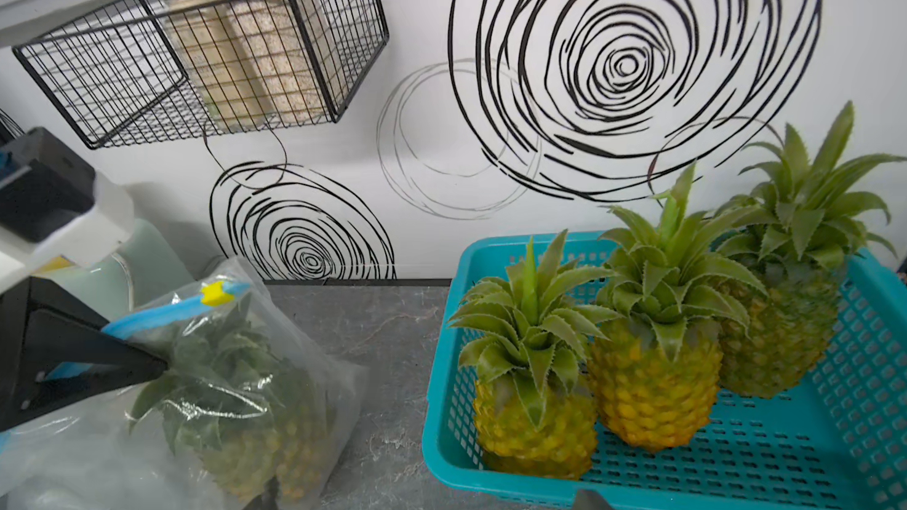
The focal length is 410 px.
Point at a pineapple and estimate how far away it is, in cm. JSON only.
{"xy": [798, 242], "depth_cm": 27.3}
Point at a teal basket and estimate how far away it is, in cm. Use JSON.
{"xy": [884, 454], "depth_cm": 29.8}
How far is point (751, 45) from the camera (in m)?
0.366
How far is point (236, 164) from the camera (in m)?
0.596
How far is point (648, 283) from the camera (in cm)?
25.0
